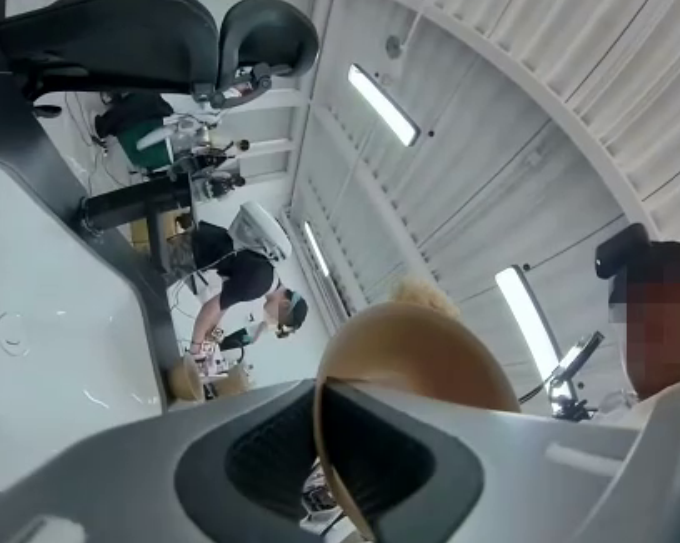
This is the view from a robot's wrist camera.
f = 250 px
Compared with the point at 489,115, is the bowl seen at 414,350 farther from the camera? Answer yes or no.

no

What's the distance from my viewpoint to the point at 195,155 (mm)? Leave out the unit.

3165

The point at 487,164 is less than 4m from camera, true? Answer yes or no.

yes

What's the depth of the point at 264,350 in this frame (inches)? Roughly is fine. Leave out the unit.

171

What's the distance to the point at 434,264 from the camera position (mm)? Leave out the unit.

2654

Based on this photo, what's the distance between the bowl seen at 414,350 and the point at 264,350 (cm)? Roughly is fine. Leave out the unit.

464

